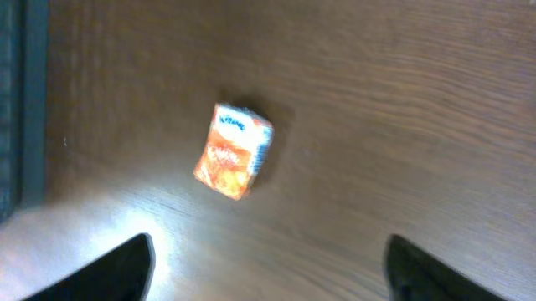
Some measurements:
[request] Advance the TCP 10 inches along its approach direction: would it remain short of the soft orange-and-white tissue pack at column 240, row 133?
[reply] No
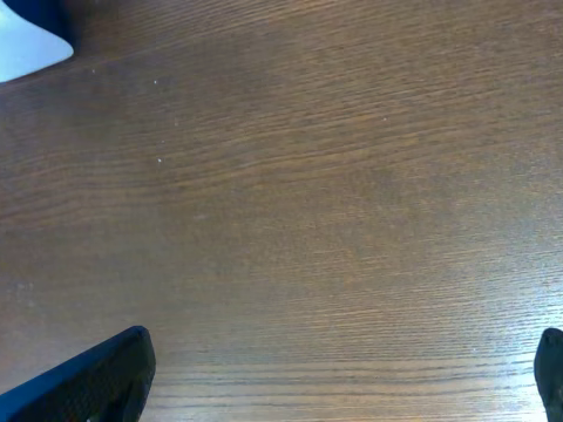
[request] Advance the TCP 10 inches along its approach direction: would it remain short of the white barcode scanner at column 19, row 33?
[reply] No
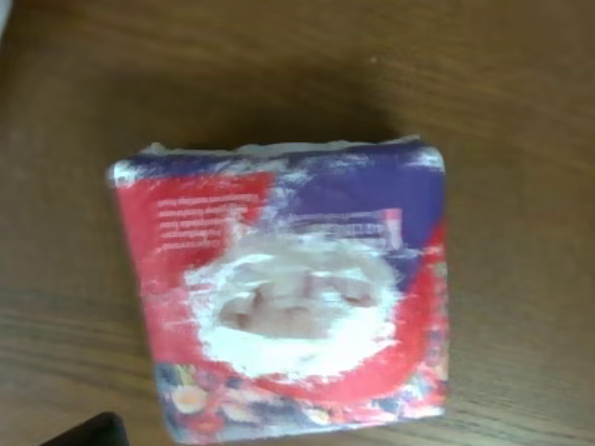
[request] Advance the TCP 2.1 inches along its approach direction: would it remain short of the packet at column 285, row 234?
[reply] Yes
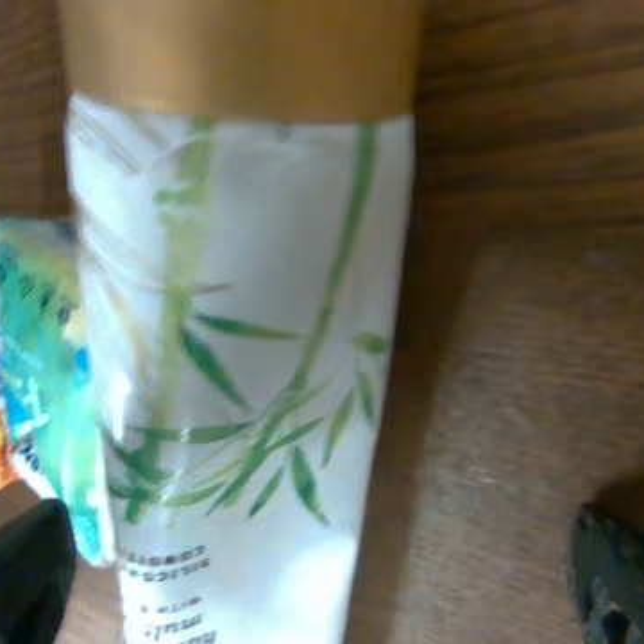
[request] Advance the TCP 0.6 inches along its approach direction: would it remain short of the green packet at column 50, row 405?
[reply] Yes
